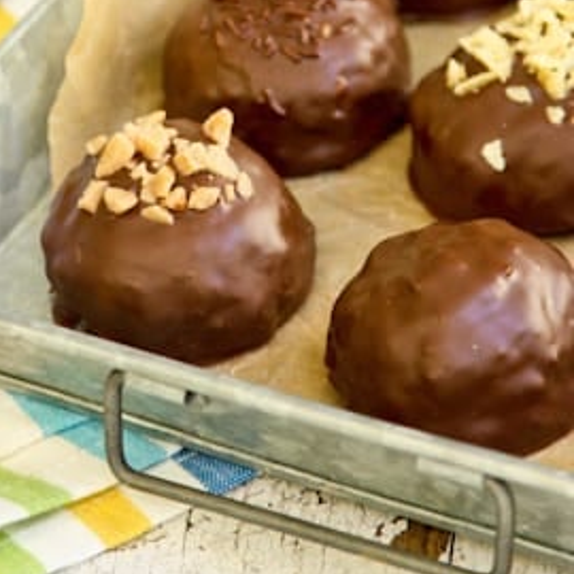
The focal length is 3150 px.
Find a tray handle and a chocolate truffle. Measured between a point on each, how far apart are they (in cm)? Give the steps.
Tray handle: pixel (313, 528), depth ≈ 54.9 cm
Chocolate truffle: pixel (177, 241), depth ≈ 59.4 cm
Gap in the image plane ≈ 5.2 cm
Depth gap = 59.4 - 54.9 = 4.5 cm
Straight-line distance = √(gap in the image plane² + depth gap²) = √(5.2² + 4.5²) = 6.9 cm
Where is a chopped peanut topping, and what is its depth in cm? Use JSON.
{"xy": [164, 169], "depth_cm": 60.4}
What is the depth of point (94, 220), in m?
0.603
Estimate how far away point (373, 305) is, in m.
0.580
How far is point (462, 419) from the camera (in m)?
0.569
